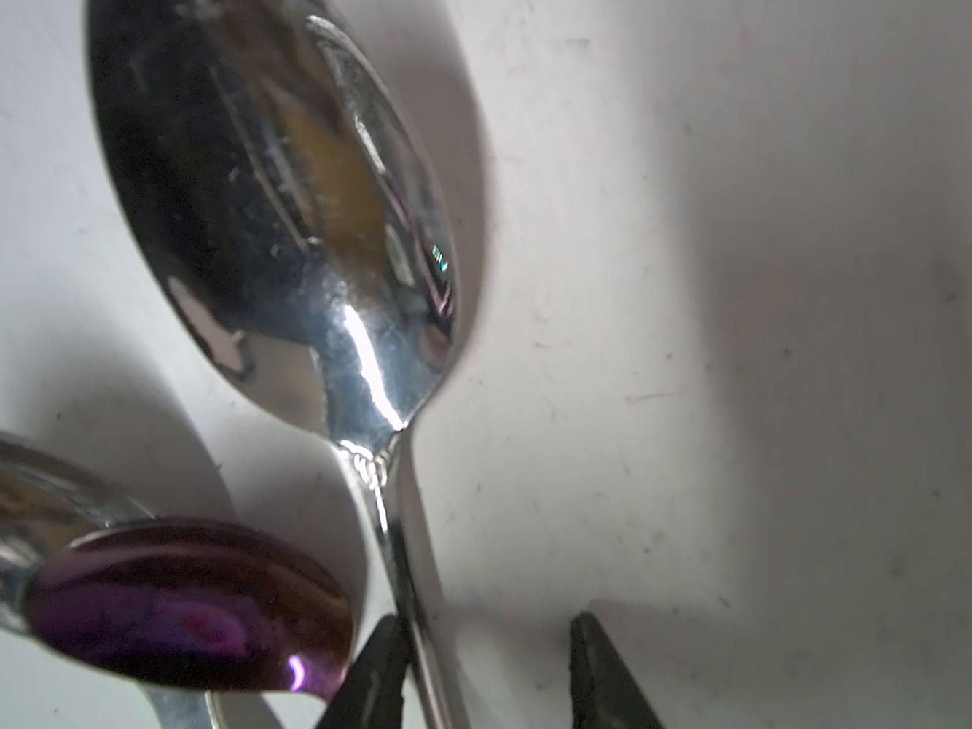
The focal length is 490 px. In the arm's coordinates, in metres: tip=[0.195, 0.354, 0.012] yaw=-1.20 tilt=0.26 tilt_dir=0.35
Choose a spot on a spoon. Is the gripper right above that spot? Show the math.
Spoon: pixel (263, 152)
Going straight down, the gripper lands at: (476, 640)
Error right in the picture ≈ -0.030 m
Error up in the picture ≈ 0.081 m
Picture right, in the arm's axes = (cos(yaw), sin(yaw)) = (cos(-1.20), sin(-1.20)) = (0.362, -0.932)
Picture up, in the arm's axes = (-sin(yaw), cos(yaw)) = (0.932, 0.362)
Move = error right · picture right + error up · picture up = -0.030 · (0.362, -0.932) + 0.081 · (0.932, 0.362) = (0.065, 0.057) m
New position = tip + move = (0.195, 0.354) + (0.065, 0.057) = (0.260, 0.411) m
Length of the move = √(0.065² + 0.057²) = 0.086 m
Lined up (within 0.02 m)? 0.086 ≥ 0.02, so no
